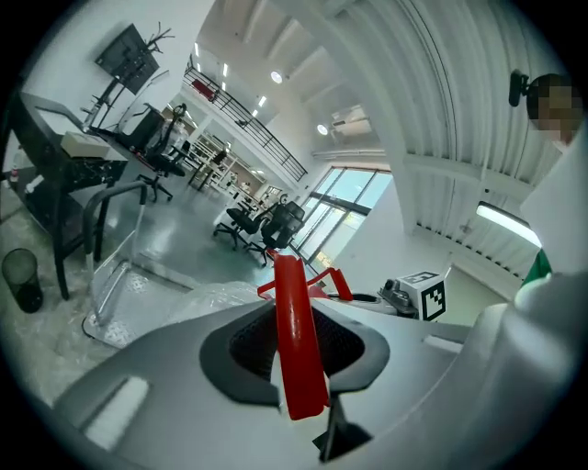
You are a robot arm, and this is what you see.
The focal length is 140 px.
What's the range from the camera to the point located at [299, 349]? Use metres. Just the number. 0.07
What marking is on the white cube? Black-and-white square fiducial markers
I wonder if point [185, 223] is further away from the camera than point [368, 262]. no
Need to know how much deeper point [318, 141] is than point [406, 139]. Use metres. Just the number. 5.14
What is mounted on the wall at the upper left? A dark flat screen
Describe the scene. A wide-angle view shows a bright, high-ceilinged workspace with office chairs, desks and large windows. A red object is held close to the camera above a pale surface, and part of a person is visible at the right edge. A railing runs along an upper level in the background.
What's the distance to point [406, 208] from the camera position? Use metres. Just the number. 2.11
